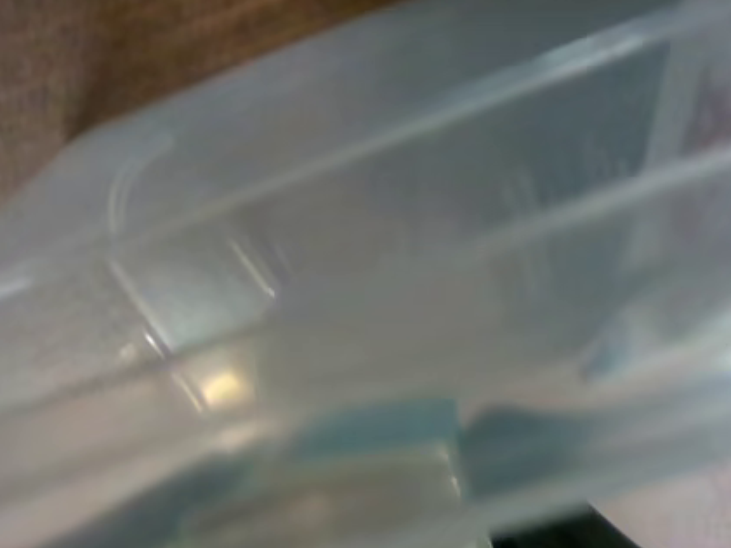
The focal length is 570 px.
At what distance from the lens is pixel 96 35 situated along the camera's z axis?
0.329 feet

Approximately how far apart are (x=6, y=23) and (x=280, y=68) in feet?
0.16

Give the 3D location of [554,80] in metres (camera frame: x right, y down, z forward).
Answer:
(0.035, -0.036, 0.104)

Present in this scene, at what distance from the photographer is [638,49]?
101 millimetres

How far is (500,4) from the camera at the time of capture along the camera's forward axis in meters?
0.10

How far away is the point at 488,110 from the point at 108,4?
0.232ft

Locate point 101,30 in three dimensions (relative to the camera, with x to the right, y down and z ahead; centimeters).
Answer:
(-4.7, -4.4, 10.0)

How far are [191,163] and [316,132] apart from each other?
0.078 ft

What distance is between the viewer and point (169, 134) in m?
0.10

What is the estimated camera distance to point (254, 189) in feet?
0.35

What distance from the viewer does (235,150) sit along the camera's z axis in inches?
4.04

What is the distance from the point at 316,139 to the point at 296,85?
0.40 inches

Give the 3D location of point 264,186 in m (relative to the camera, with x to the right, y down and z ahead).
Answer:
(-0.019, -0.016, 0.106)

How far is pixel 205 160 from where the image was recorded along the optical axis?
103mm

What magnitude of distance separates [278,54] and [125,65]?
29 millimetres

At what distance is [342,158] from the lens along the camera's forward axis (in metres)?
0.10

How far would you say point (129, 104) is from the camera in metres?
0.11

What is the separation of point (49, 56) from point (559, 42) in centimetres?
9.3
